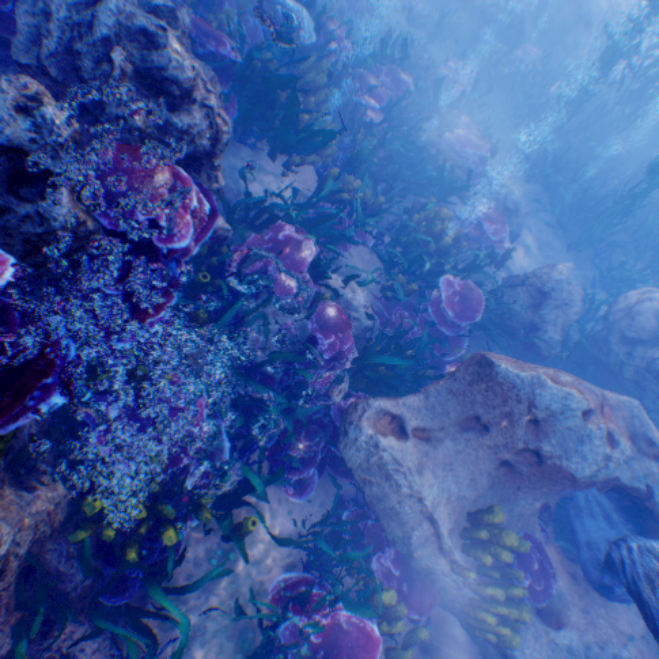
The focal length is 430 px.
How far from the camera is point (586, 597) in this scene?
588 cm

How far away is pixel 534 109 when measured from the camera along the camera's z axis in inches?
529

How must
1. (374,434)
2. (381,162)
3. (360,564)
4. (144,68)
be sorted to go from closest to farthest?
(144,68) → (374,434) → (360,564) → (381,162)

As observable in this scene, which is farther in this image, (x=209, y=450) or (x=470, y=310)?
(x=470, y=310)

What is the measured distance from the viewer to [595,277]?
11.6 m

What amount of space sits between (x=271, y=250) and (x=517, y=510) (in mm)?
4883

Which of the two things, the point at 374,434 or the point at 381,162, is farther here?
the point at 381,162

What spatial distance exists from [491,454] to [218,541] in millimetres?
3512

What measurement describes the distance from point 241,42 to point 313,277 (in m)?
3.92

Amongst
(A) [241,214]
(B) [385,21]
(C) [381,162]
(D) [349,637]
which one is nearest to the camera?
(D) [349,637]

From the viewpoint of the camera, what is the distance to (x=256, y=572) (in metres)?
4.87

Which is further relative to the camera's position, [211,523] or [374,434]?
[374,434]

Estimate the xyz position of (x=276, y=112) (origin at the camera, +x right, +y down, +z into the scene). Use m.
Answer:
(-0.81, -3.35, 6.88)

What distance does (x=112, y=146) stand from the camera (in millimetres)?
3404

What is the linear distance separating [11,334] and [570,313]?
9.45 metres

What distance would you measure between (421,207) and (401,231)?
1.00 m

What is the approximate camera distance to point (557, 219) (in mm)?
11646

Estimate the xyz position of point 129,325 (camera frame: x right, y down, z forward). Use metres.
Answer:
(-1.47, -0.02, 3.26)

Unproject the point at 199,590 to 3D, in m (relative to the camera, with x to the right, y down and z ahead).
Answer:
(-1.31, 2.65, 4.36)

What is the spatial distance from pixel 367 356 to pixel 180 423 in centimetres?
312

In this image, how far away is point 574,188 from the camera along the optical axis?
42.3 feet

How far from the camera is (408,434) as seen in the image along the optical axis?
558 cm

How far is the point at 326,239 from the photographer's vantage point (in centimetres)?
767
